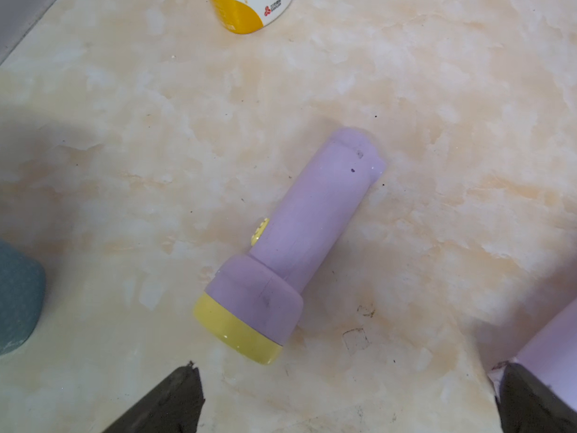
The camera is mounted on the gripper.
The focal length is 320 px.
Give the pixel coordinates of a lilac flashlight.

column 304, row 239

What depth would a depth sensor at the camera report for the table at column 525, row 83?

20.3 cm

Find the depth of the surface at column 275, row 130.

21.8 cm

